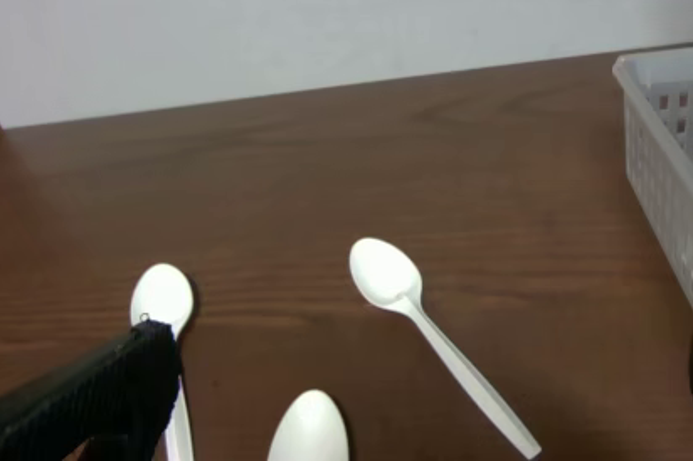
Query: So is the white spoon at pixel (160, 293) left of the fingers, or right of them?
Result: Left, that's it.
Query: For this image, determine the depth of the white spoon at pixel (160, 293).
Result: I'd estimate 0.349 metres.
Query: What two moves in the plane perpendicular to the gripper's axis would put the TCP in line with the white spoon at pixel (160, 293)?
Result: It's 0.171 metres to the left and 0.159 metres down.
